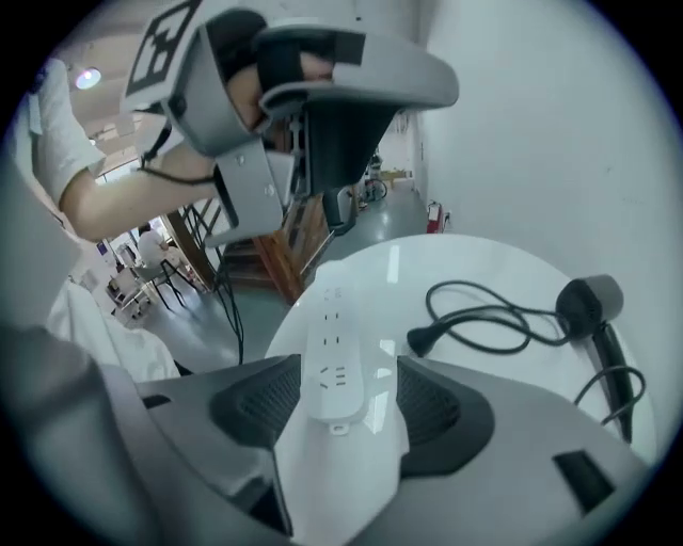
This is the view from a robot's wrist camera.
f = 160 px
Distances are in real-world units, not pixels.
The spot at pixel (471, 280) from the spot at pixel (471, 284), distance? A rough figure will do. 0.01 m.
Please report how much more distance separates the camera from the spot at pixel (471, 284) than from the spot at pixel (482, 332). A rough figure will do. 0.05 m.
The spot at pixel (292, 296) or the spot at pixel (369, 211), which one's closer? The spot at pixel (292, 296).
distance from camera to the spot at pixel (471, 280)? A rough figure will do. 0.22 m.
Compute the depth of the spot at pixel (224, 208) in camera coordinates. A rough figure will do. 0.10 m.
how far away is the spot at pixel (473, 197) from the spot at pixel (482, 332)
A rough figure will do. 1.00 m.
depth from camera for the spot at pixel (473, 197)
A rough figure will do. 0.76 m.
